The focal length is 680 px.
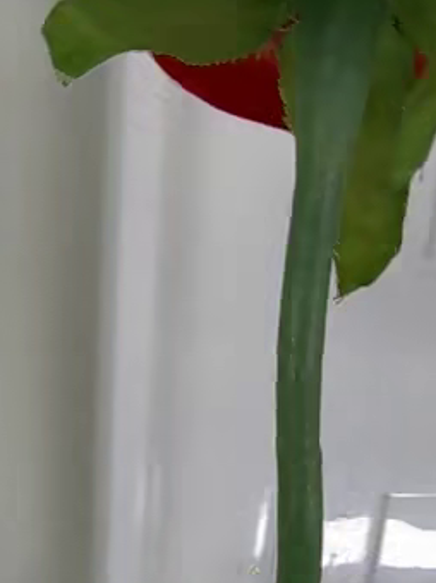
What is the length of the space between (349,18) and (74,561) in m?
0.265

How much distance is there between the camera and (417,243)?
0.262 metres

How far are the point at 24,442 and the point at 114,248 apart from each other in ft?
0.283

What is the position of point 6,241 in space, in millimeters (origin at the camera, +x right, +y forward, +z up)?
(-76, 251, 18)

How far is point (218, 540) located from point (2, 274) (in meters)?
0.141

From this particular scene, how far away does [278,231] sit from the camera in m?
0.260

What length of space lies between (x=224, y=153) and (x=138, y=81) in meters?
0.038

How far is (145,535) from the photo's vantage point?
277mm

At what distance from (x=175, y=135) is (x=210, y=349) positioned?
0.266 feet

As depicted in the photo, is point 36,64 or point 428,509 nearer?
point 36,64

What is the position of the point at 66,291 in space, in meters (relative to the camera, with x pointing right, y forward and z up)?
(-0.057, 0.258, 0.000)

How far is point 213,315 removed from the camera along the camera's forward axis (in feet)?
0.861

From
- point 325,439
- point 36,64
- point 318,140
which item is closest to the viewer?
point 318,140

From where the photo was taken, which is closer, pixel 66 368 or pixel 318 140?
pixel 318 140

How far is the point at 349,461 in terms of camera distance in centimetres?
28.0

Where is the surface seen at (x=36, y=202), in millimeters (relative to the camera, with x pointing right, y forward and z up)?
(-65, 250, 32)

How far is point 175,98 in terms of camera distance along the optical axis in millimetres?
245

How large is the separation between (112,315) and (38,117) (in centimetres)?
7.5

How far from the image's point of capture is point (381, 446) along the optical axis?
0.280m

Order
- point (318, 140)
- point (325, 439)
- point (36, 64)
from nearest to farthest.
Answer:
point (318, 140)
point (36, 64)
point (325, 439)

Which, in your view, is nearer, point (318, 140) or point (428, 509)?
point (318, 140)

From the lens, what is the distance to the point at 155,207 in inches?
9.93

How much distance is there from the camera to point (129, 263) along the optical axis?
10.05 inches
